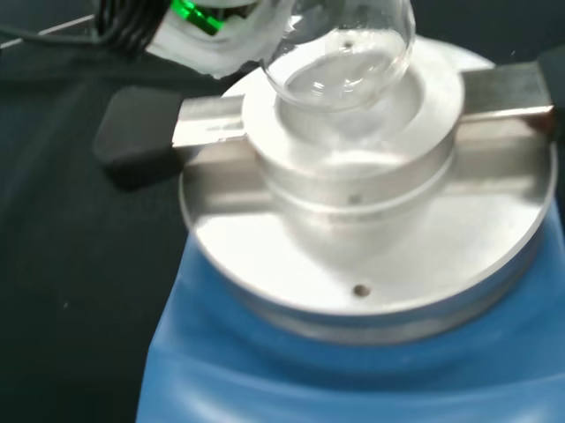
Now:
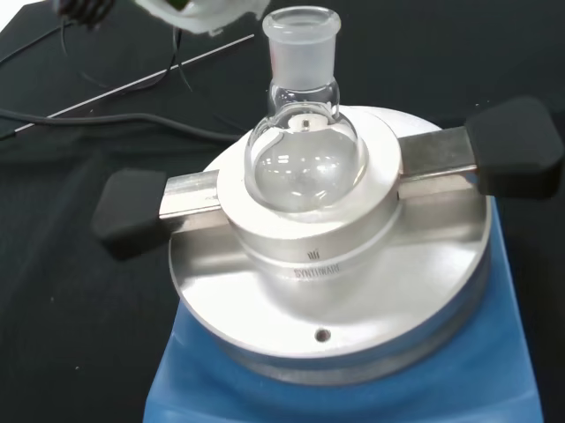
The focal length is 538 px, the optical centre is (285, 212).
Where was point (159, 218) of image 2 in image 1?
[172, 146]
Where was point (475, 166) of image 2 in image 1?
[551, 107]
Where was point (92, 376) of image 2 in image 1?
[82, 316]
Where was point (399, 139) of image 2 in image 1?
[460, 74]
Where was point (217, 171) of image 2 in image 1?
[242, 95]
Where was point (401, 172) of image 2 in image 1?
[462, 111]
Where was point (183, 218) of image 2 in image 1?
[200, 148]
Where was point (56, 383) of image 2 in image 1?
[43, 322]
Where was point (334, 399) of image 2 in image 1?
[360, 360]
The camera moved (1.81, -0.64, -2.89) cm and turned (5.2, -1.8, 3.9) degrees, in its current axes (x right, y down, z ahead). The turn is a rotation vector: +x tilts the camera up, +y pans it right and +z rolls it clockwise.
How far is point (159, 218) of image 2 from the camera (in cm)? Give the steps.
Same point in image 1: (172, 146)
Lens distortion: small
With the camera's turn undone = (172, 146) rotated by (-5.2, 1.8, -3.9) degrees = (188, 203)
Shift in x = 188 - 159 = 29 px
Pixels from centre = 188 - 285 = -97 px
Depth = (focal length × move right - pixels from centre × move ahead) / shift = (538 × 1.81 - (-97) × (-2.89)) / 29 = (973.78 - 280.33) / 29 = 693.45 / 29 = 23.9 cm
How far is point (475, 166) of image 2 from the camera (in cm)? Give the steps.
Same point in image 1: (551, 107)
Lens distortion: small
With the camera's turn undone = (551, 107) rotated by (-5.2, 1.8, -3.9) degrees = (562, 137)
Shift in x = 562 - 475 = 87 px
Pixels from centre = 562 - 285 = 277 px
Depth = (focal length × move right - pixels from centre × move ahead) / shift = (538 × 1.81 - 277 × (-2.89)) / 87 = (973.78 - (-800.53)) / 87 = 1774.31 / 87 = 20.4 cm
